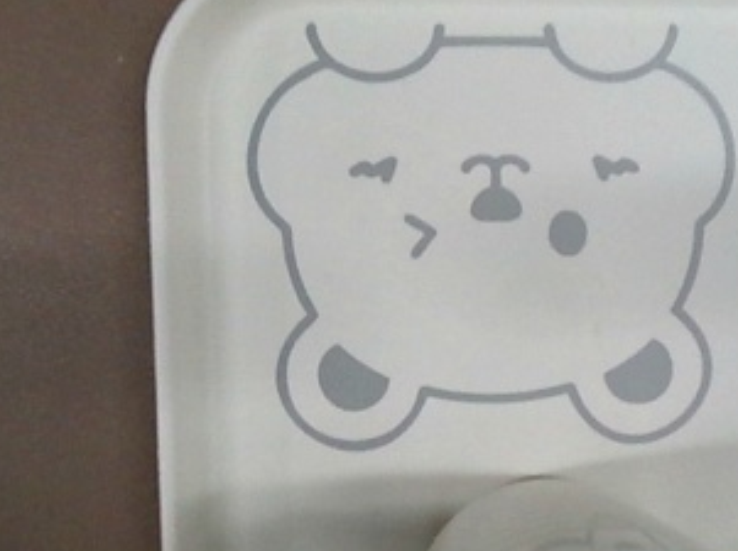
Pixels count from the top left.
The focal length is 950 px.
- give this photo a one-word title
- upside-down
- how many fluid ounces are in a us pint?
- there are 16 fluid ounces in a us pint.
- The bear drawing at 491,248 to point 23,55, how far? No need to be exact. Reply in plain English.
- roughly 11 centimeters
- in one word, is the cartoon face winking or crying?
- winking
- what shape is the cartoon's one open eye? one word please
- oval
